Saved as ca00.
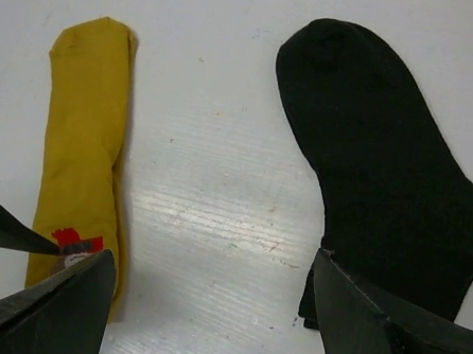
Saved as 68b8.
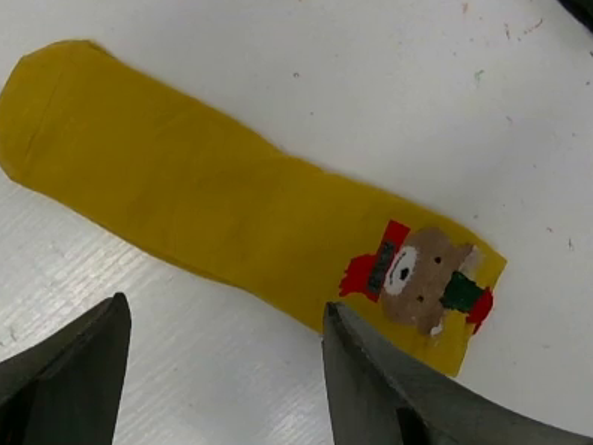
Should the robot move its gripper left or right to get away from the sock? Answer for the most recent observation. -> right
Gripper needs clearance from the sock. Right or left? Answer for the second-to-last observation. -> left
